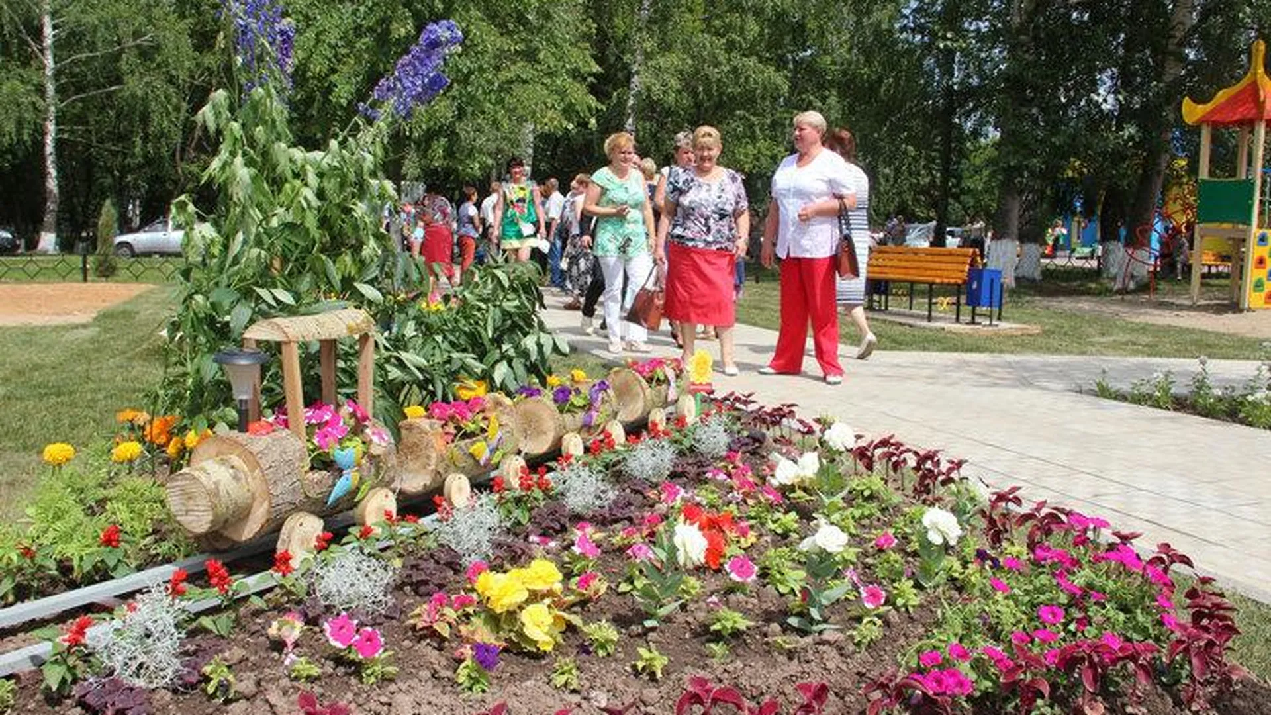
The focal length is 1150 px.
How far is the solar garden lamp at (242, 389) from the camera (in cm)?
384.4
